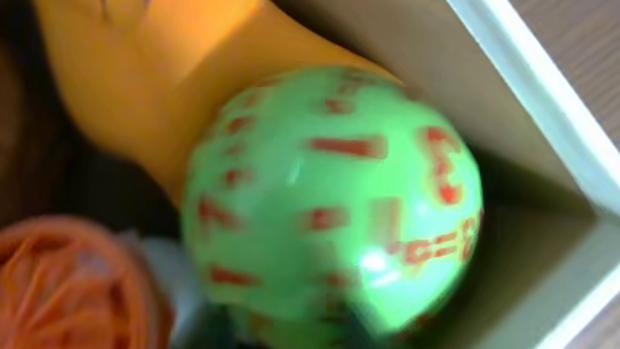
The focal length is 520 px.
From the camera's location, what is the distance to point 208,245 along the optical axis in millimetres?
92

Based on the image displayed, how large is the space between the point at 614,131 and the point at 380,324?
16.2cm

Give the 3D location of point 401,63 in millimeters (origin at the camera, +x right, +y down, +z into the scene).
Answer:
(22, -27, 126)

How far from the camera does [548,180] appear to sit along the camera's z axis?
10.8cm

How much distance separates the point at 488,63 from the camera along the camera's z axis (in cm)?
9.5

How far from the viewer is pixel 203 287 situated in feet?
0.32

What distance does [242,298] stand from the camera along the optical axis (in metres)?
0.09

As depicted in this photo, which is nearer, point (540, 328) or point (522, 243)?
point (540, 328)

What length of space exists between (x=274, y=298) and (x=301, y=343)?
11 mm

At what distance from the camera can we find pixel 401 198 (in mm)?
89

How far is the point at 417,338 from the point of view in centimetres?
10.7

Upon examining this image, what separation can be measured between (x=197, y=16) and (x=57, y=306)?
0.220 feet

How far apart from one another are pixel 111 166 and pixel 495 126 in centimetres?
11.9

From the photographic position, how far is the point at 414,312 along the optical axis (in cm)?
9.6

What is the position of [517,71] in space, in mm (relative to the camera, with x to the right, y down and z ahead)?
(36, -18, 92)

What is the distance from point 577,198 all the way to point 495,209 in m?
0.03

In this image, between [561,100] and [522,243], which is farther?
[522,243]

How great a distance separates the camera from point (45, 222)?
11.0cm

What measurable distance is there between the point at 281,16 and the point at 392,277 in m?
0.06

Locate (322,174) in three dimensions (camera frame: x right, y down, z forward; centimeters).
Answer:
(0.2, 0.0, 8.6)

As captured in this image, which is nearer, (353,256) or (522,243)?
(353,256)
